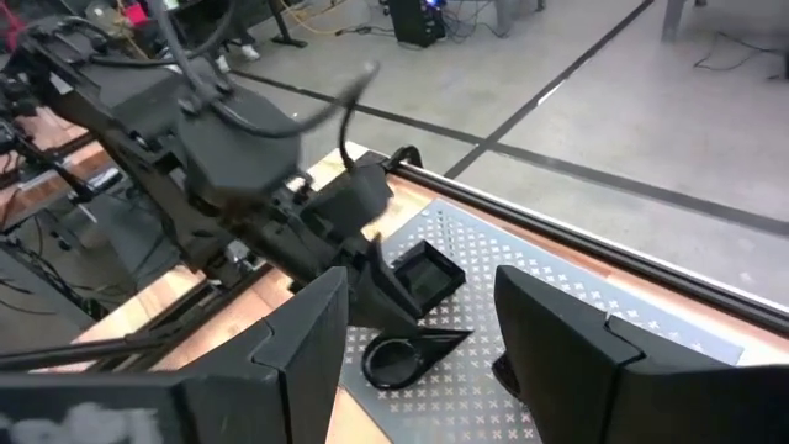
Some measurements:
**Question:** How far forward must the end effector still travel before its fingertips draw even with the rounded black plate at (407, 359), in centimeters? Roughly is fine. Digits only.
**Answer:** 18

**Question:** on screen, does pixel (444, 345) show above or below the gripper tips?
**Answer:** below

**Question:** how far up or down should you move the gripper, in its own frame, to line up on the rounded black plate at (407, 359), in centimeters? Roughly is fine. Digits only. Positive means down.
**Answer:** 18

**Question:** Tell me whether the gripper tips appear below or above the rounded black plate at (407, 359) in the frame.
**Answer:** above

